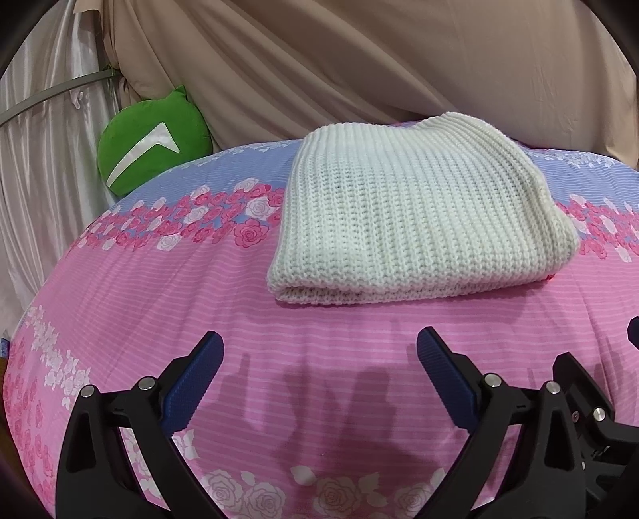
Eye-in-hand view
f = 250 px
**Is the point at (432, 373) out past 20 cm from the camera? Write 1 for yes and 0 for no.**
0

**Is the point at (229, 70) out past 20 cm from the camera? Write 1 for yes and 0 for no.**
1

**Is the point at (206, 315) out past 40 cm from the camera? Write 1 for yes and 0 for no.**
0

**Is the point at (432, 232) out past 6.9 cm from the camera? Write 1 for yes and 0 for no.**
1

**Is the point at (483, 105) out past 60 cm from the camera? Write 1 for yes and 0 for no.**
0

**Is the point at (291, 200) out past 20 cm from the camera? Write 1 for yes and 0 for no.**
0

